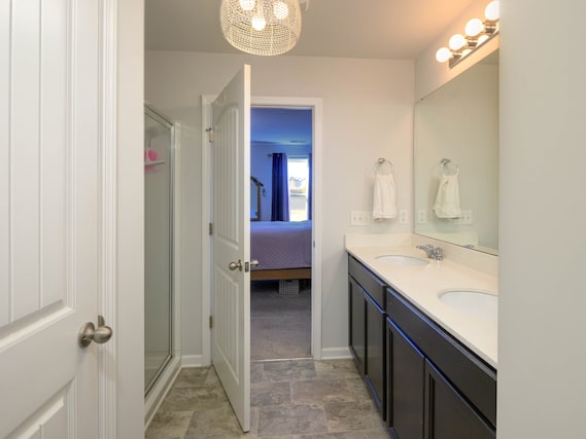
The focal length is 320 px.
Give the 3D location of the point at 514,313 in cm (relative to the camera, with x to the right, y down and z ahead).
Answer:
(37, 16, 52)

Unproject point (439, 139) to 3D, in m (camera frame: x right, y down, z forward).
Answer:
(0.99, -0.54, 2.11)

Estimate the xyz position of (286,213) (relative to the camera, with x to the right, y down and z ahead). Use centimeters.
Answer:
(-13, -13, 701)

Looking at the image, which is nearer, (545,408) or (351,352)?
(545,408)

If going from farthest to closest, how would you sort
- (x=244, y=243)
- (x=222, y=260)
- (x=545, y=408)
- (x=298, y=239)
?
1. (x=298, y=239)
2. (x=222, y=260)
3. (x=244, y=243)
4. (x=545, y=408)

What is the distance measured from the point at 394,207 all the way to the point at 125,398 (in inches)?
78.4

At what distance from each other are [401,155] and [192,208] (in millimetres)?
1654

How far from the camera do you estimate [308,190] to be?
7019 millimetres

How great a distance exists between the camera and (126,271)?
107 cm

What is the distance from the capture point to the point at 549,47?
1.44 ft

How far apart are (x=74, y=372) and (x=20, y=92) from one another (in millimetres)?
665

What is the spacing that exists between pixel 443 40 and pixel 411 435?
7.37 feet

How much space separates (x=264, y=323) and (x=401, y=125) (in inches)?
87.4

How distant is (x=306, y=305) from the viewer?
12.1ft

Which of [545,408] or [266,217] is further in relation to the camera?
[266,217]

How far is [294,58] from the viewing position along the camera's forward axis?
2.39m

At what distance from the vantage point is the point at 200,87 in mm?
2368

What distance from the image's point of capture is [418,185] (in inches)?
93.9

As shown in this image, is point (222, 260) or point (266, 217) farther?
point (266, 217)

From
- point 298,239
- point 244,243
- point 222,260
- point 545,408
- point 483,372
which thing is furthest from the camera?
point 298,239

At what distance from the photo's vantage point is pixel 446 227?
2.02 m

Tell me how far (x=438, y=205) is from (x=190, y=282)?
1875 mm

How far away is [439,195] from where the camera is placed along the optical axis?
210cm
